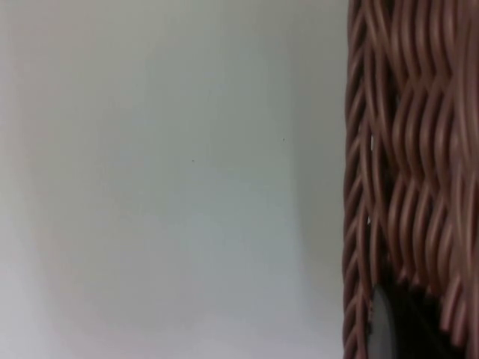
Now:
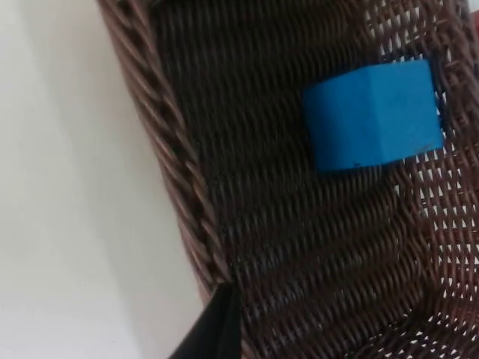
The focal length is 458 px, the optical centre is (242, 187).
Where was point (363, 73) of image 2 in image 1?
out of view
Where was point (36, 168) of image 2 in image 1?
out of view
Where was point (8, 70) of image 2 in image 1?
out of view
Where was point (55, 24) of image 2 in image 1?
out of view
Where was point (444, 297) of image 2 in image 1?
out of view
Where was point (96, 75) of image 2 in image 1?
out of view
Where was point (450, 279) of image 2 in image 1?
out of view
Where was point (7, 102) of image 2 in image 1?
out of view
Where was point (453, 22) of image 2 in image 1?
out of view
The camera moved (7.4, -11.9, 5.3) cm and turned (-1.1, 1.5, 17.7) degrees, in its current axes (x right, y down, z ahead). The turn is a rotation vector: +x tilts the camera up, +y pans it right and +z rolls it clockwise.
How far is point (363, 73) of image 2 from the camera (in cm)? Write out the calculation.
Match in image 1: out of view, so can't triangulate
Depth by eye ≈ 22.8 cm
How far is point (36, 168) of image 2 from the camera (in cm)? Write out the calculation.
Match in image 1: out of view, so can't triangulate
Depth by eye ≈ 22.3 cm
